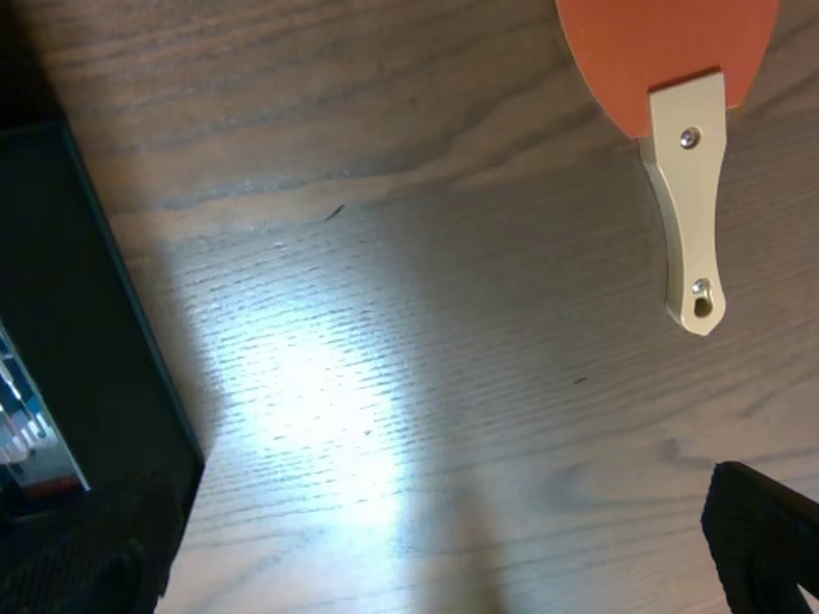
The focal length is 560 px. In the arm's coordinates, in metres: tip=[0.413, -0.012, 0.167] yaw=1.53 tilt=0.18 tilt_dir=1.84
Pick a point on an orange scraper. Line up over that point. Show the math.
Orange scraper: at (667, 53)
Spot straight below the gripper: (375, 240)
Gap right in the picture ≈ 0.123 m
Gap up in the picture ≈ 0.081 m
Picture right, in the arm's axes = (cos(yaw), sin(yaw)) = (cos(1.53), sin(1.53)) = (0.041, 0.999)
Picture up, in the arm's axes = (-sin(yaw), cos(yaw)) = (-0.999, 0.041)
Move = gap right × picture right + gap up × picture up = 0.123 × (0.041, 0.999) + 0.081 × (-0.999, 0.041) = (-0.076, 0.126) m
Goal = tip + move = (0.413, -0.012) + (-0.076, 0.126) = (0.337, 0.114) m
Length of the move = √((-0.076)² + 0.126²) = 0.147 m
Already lined up (within 0.02 m)? 0.147 ≥ 0.02, so no
